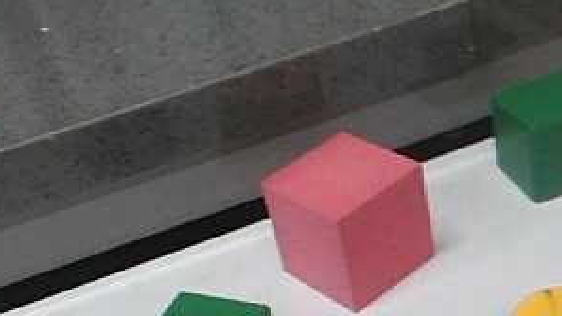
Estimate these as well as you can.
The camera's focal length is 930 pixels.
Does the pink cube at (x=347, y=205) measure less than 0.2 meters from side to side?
yes
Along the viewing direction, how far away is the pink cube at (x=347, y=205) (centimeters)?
roughly 44.9 centimeters
